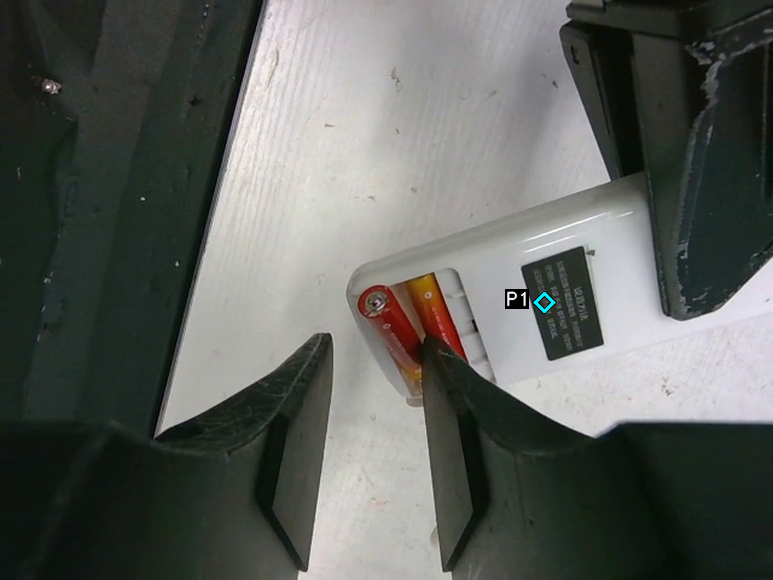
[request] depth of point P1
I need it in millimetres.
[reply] Around 144 mm
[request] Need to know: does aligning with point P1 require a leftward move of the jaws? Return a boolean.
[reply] False
